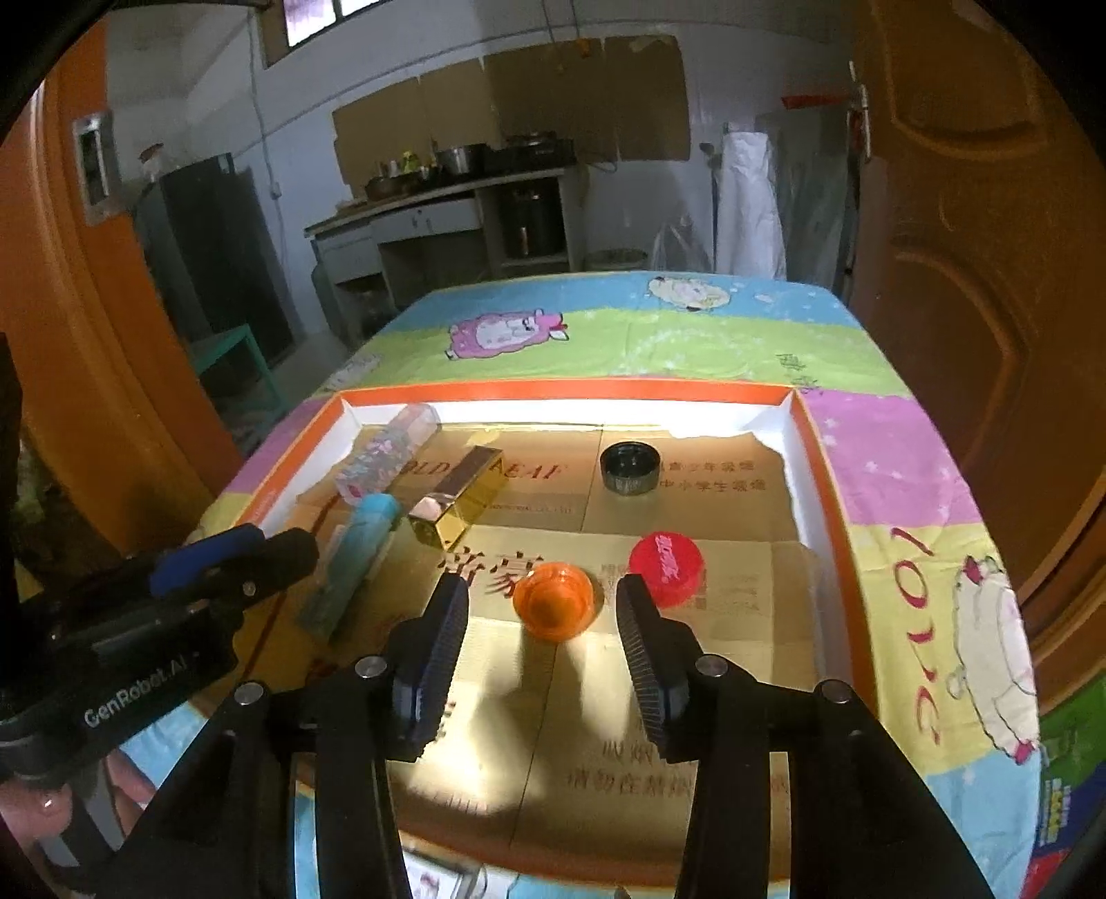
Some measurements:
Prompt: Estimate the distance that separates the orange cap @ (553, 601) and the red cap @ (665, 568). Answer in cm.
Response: roughly 4.5 cm

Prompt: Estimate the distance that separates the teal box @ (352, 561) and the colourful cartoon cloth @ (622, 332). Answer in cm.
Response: roughly 28.1 cm

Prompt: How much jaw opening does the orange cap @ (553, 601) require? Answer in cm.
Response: roughly 3.2 cm

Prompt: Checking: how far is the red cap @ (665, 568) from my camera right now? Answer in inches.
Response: roughly 6.2 in

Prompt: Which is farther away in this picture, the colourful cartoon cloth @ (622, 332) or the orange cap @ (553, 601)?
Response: the colourful cartoon cloth

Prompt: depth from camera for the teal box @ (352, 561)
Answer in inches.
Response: roughly 7.3 in

